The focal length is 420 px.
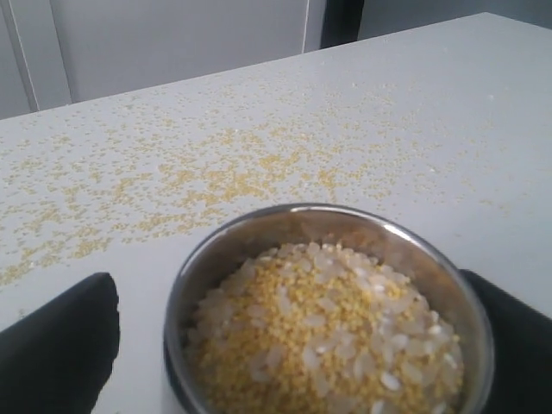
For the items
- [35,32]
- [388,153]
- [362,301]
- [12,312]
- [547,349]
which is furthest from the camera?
[35,32]

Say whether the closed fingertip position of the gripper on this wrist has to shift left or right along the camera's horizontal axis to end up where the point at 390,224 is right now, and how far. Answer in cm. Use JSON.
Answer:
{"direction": "right", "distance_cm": 2.9}

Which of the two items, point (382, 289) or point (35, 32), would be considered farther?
point (35, 32)

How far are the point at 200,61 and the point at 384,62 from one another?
1.707 feet

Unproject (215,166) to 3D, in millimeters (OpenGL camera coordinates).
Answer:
(-37, 14, -266)

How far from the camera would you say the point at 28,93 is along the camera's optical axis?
69.8cm

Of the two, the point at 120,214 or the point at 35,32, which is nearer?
the point at 120,214

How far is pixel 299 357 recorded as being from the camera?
0.284 feet

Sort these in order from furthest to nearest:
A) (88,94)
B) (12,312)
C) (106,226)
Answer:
1. (88,94)
2. (106,226)
3. (12,312)

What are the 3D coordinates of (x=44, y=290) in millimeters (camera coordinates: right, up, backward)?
(-97, -43, -181)

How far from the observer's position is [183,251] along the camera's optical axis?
20.3 centimetres

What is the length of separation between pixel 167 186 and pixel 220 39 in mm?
701

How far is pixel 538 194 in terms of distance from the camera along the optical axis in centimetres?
26.6

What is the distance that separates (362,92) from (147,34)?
1.769ft

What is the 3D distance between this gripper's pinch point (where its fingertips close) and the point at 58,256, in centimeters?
12.7

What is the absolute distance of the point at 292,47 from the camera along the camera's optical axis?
3.330 feet

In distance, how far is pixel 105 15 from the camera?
2.338ft

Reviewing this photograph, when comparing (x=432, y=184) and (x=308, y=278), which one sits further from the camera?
(x=432, y=184)

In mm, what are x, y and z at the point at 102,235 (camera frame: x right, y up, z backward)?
(-84, -24, -209)

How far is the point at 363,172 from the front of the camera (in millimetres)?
271

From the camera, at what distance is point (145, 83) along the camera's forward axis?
81.8 centimetres

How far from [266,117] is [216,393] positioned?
0.851ft

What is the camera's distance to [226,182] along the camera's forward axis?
0.25m

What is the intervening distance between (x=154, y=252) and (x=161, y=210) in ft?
0.10

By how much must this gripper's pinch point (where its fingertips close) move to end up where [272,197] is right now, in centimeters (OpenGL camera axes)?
(-0.3, 2.7, -12.3)

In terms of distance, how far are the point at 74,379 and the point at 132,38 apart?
2.490 ft

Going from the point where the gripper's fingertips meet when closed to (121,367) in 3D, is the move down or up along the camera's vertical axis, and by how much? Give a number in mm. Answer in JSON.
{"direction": "down", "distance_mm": 33}
